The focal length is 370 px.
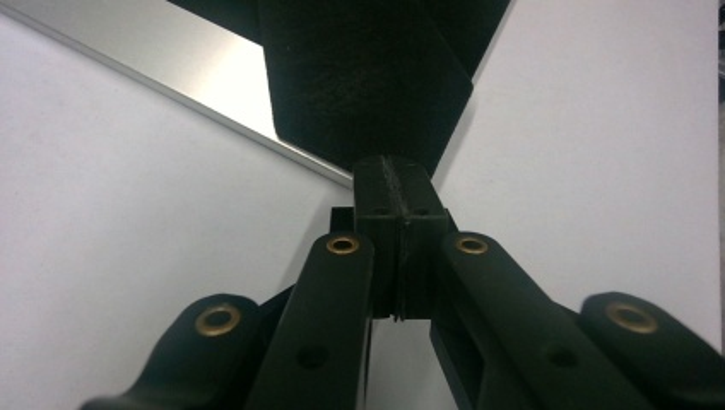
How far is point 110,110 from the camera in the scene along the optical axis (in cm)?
11.5

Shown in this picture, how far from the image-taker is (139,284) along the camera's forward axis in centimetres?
9.7

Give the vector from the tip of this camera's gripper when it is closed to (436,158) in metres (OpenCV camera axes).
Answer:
(0.018, -0.010, 0.008)

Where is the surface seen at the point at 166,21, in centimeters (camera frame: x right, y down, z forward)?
(-7.0, -6.6, 13.1)

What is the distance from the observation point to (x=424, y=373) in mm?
96

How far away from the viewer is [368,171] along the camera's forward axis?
9.6 centimetres

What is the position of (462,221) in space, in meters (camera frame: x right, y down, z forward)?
(0.031, 0.005, 0.114)

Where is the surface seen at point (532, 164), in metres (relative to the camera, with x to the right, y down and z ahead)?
(0.057, -0.014, 0.124)

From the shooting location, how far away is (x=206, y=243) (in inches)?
4.05

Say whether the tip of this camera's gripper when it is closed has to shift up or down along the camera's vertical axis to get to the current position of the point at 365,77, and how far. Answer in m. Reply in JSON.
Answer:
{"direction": "up", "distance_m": 0.035}

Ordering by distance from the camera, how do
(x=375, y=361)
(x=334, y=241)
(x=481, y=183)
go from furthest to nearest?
1. (x=481, y=183)
2. (x=375, y=361)
3. (x=334, y=241)

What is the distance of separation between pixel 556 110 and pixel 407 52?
59mm

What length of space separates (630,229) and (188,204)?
0.450 feet

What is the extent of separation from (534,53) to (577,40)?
0.88 inches

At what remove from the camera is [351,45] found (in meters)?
0.122

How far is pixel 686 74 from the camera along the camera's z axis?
149 mm

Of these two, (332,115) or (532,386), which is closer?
(532,386)

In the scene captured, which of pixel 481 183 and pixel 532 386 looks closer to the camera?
pixel 532 386

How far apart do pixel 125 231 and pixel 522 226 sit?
0.116 metres

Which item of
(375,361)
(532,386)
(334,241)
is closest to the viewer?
(532,386)

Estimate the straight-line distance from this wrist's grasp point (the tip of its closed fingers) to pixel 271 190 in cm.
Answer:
3.2

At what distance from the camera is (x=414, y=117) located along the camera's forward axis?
0.371ft

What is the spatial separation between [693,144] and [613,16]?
0.211ft

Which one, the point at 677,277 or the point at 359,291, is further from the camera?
the point at 677,277

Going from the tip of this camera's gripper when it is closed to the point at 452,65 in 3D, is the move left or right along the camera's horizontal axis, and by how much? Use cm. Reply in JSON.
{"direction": "right", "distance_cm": 2.7}

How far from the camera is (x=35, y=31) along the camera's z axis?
4.87 inches
